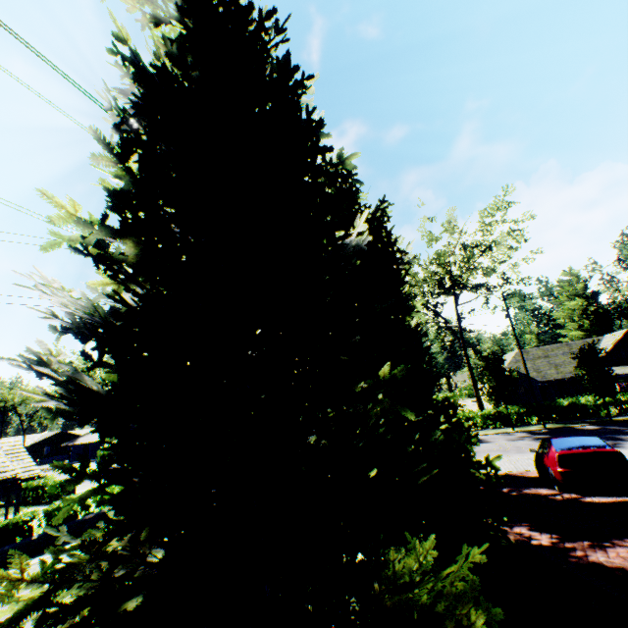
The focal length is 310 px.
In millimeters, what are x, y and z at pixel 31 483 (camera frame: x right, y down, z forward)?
(-25030, 15018, 27859)

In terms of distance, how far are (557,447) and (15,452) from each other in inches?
1052

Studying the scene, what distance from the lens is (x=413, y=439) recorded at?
213cm

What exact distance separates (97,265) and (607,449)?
1307 cm

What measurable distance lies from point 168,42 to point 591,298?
84.2 m

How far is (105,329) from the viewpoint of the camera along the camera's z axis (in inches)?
94.9

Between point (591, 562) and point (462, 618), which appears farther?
point (591, 562)

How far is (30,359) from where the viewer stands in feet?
6.59

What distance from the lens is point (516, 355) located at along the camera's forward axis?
43125 millimetres

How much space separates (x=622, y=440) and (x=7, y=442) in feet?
122

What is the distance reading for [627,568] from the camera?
5125 millimetres

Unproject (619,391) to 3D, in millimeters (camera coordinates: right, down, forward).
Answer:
(24747, 6236, 25422)

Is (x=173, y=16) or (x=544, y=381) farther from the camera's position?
(x=544, y=381)

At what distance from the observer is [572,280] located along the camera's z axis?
67.6 m

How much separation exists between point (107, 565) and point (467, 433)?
19.0 ft

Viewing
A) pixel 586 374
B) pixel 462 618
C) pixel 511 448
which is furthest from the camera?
pixel 586 374

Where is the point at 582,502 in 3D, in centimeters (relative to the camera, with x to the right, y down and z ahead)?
(725, 510, 848)

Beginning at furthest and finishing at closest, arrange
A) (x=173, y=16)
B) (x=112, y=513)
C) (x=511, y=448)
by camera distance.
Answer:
(x=511, y=448)
(x=173, y=16)
(x=112, y=513)

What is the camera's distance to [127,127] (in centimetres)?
303

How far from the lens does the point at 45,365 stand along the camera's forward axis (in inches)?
81.7

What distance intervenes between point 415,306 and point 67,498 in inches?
320

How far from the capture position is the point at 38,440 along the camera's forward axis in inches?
2783

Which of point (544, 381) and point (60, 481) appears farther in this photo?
point (544, 381)
